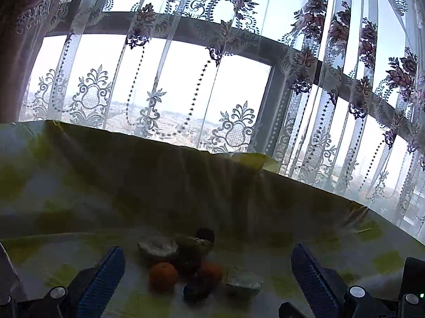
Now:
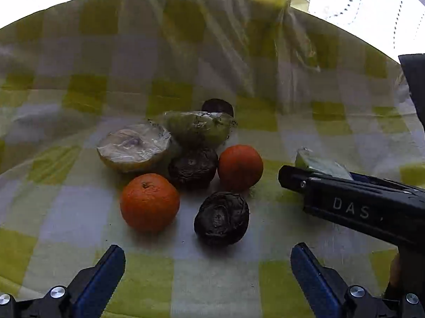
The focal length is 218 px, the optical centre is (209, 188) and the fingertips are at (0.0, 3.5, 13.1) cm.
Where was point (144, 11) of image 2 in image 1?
[173, 161]
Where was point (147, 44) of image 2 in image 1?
[171, 183]
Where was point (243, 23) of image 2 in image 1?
[230, 179]
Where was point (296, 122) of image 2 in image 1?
[256, 247]
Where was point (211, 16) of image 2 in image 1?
[210, 172]
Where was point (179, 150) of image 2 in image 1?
[181, 254]
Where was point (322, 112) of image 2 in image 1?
[276, 240]
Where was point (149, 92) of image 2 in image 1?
[166, 216]
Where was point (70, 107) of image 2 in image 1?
[116, 209]
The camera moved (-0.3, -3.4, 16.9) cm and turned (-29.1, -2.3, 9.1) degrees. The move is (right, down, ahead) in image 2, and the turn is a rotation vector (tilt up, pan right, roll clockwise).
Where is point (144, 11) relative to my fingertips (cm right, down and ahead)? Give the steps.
Match in image 1: (173, 161)
Lens distortion: too large to triangulate
Estimated depth ≈ 18.6 cm
Right of the camera ≈ -7.8 cm
Down from the camera ≈ -21.1 cm
From the fingertips = (right, down, depth) − fingertips = (-7.8, -21.1, 18.6) − (0.0, 3.5, 13.1) = (-7.8, -24.6, 5.5) cm
Would closing now pinch that exact spot? no
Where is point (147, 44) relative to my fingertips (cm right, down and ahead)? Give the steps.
Match in image 1: (171, 183)
Lens distortion: too large to triangulate
Estimated depth ≈ 21.4 cm
Right of the camera ≈ -7.5 cm
Down from the camera ≈ -17.6 cm
From the fingertips = (right, down, depth) − fingertips = (-7.5, -17.6, 21.4) − (0.0, 3.5, 13.1) = (-7.5, -21.1, 8.3) cm
Would closing now pinch that exact spot? no
